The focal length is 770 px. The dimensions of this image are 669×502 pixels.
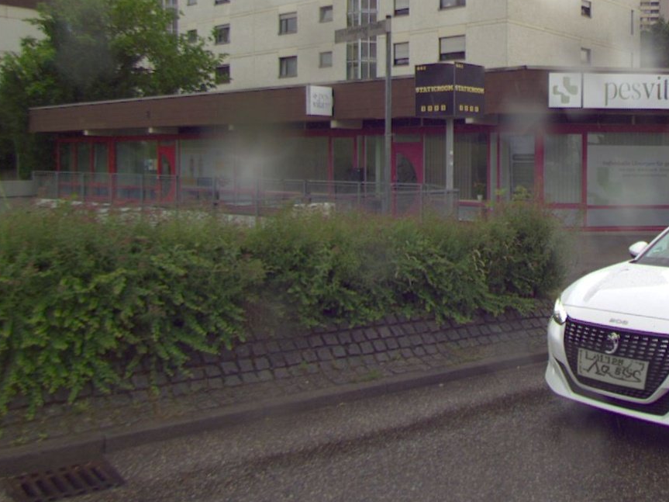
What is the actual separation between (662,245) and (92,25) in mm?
38675

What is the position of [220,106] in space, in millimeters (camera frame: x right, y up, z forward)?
(-3836, 4774, 26957)

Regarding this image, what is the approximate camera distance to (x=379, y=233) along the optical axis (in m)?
6.84

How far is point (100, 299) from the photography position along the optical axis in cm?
538

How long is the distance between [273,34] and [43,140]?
55.6ft

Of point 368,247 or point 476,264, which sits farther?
point 476,264

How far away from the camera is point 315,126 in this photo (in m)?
25.2

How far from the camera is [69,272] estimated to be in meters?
5.38

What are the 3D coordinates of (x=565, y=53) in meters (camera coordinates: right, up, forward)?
(12.83, 10.55, 40.91)

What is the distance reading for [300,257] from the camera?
627cm

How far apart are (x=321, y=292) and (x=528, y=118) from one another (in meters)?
14.5

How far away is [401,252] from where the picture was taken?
6.83 meters

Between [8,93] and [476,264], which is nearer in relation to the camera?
[476,264]

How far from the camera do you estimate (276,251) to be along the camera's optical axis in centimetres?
628

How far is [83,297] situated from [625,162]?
16.7m

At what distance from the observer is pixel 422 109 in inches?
586

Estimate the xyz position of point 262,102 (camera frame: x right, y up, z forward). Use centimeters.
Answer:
(-228, 463, 2525)

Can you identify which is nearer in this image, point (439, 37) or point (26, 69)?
point (26, 69)

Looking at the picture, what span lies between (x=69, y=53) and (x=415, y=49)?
1730 centimetres

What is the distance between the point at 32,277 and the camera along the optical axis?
17.3 ft

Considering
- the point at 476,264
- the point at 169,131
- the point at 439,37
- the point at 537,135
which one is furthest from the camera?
the point at 439,37

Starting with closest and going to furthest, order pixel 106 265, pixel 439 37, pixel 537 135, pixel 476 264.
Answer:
1. pixel 106 265
2. pixel 476 264
3. pixel 537 135
4. pixel 439 37

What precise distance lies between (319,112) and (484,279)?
1604 centimetres
